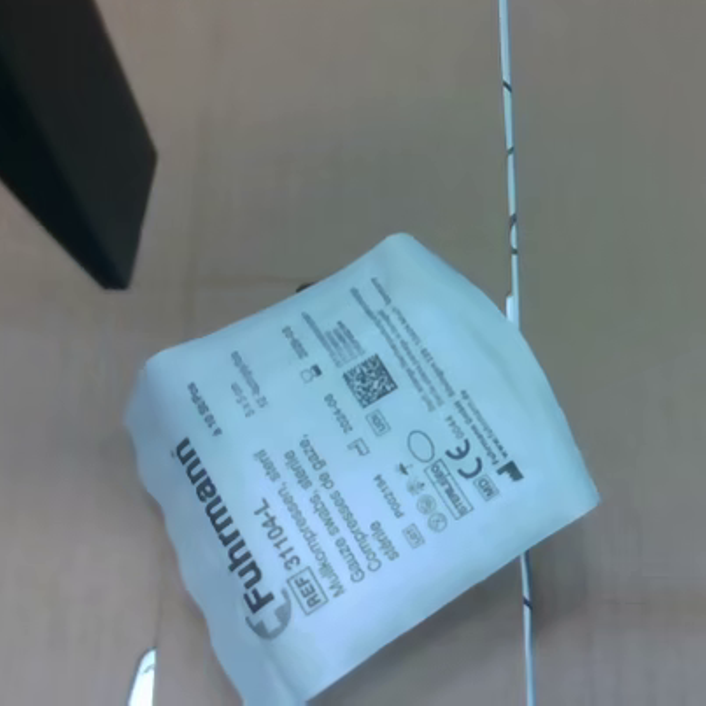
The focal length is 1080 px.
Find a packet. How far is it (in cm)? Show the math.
Position in the image: (356, 479)
Opposite edges: (178, 555), (542, 371)
Apparent size = √((542 - 178)² + (555 - 371)²) = 408 px
Physical size ≈ 8.1 cm
Distance = focal length × physical size / apparent size = 1080 × 8.1 / 408 = 21.4 cm
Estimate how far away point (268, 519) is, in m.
0.204
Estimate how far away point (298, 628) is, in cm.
19.9
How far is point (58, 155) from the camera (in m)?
0.097
